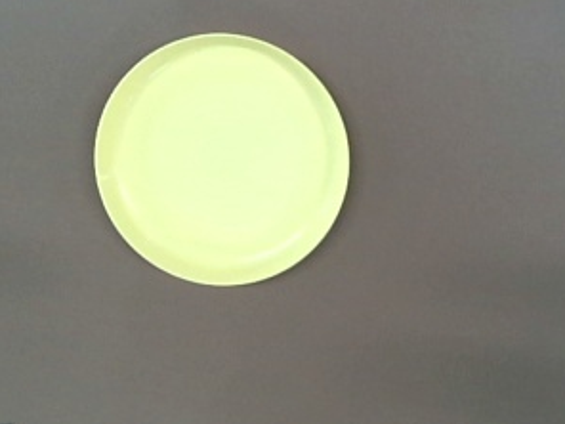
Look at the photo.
true width of the yellow plate	7.3 inches
